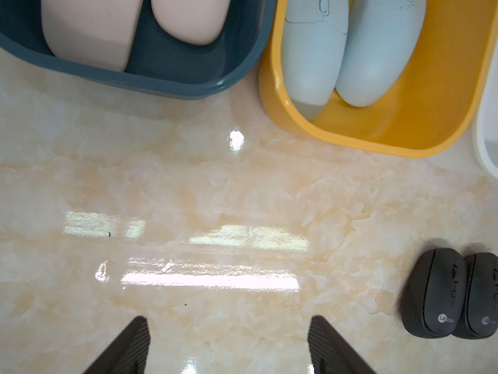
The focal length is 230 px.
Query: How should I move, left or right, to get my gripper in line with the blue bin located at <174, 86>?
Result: The blue bin located at <174, 86>? left.
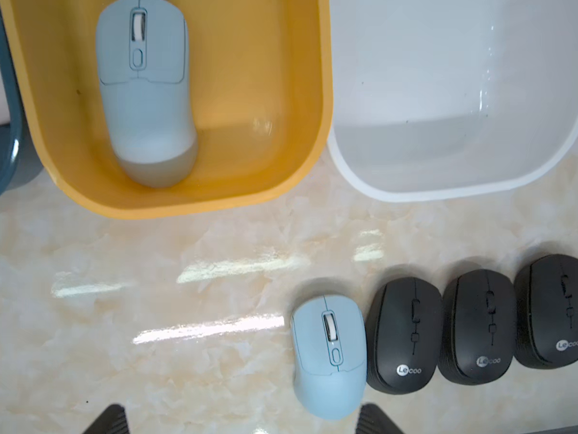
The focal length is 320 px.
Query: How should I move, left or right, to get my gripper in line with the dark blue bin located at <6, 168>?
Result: The dark blue bin located at <6, 168>? left.
